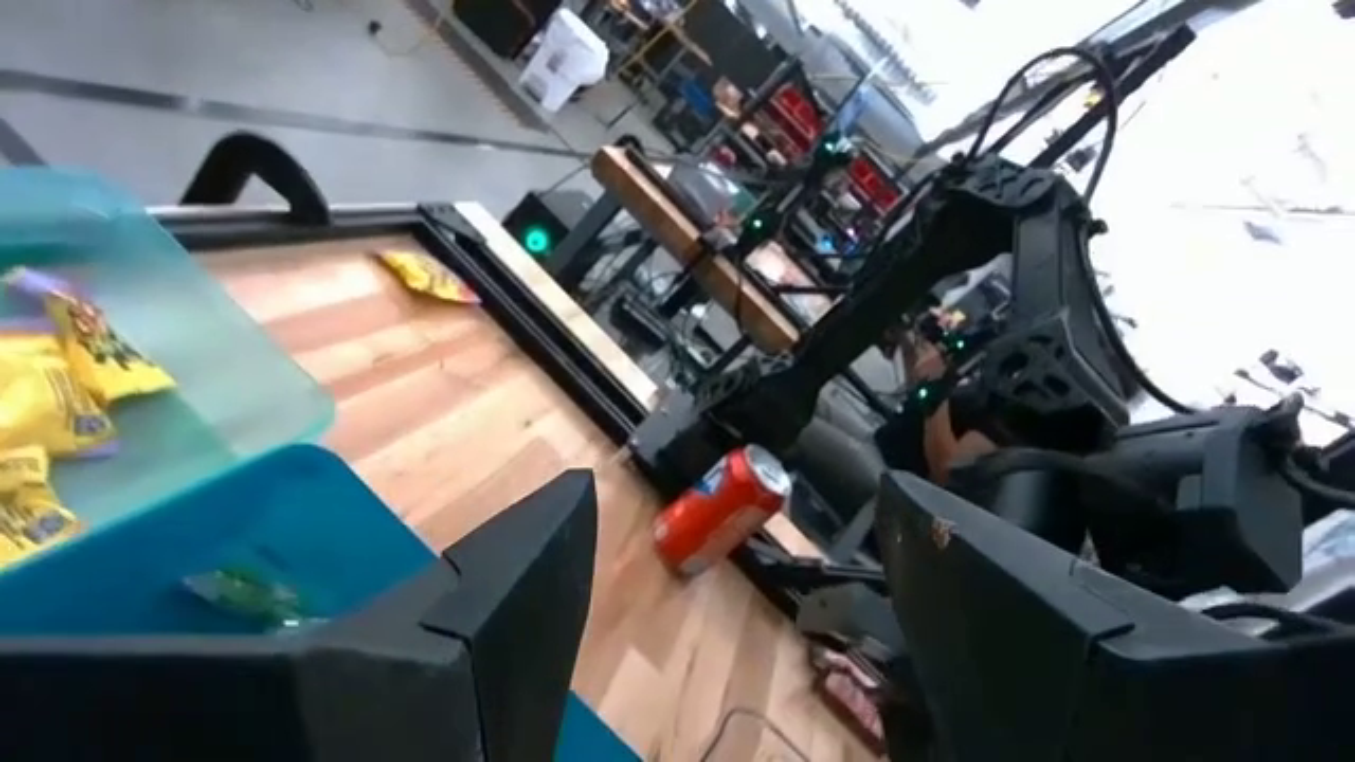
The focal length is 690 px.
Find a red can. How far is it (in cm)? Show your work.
Position in the image: (723, 504)
Edge pixels: (663, 560), (778, 460)
Size in the image = sqrt((778 - 663)**2 + (560 - 460)**2) = 152 px
Real size ~ 13.5 cm
Depth = focal length * real size / size in the image = 690 * 13.5 / 152 = 61.3 cm
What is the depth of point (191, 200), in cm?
54.8
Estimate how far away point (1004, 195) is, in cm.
52.3
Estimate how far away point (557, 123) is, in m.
5.050
